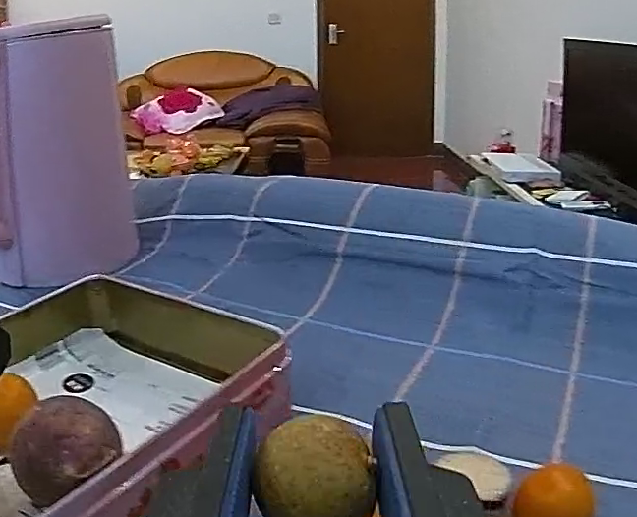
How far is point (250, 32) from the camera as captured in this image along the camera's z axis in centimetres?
412.5

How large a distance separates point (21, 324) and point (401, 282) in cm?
25.0

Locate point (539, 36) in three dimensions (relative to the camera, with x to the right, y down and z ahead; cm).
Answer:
(103.8, -103.9, 256.8)

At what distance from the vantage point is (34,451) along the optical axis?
20.9 cm

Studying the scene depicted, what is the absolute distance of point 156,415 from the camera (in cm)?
29.7

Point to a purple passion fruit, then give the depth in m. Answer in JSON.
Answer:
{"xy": [63, 450], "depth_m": 0.210}

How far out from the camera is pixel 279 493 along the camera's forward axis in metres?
0.100

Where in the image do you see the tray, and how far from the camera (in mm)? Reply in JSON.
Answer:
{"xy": [203, 320], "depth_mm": 315}

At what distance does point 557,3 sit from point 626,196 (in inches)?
46.05

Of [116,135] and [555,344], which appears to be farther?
[116,135]

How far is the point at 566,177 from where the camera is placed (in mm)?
2031

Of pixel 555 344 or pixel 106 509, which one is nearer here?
pixel 106 509

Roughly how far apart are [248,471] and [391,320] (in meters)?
0.298

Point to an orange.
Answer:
(4,406)

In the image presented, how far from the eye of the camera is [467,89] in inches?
149.03

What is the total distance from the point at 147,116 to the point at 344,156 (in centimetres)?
157.0

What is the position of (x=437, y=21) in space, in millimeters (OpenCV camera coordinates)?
(894, -1769, 4202)

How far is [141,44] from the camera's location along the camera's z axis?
13.389ft

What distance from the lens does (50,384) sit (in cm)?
31.5

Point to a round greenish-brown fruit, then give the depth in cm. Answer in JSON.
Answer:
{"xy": [314, 478], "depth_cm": 10.0}

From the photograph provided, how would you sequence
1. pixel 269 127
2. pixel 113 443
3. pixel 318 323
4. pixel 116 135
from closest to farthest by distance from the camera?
pixel 113 443
pixel 318 323
pixel 116 135
pixel 269 127
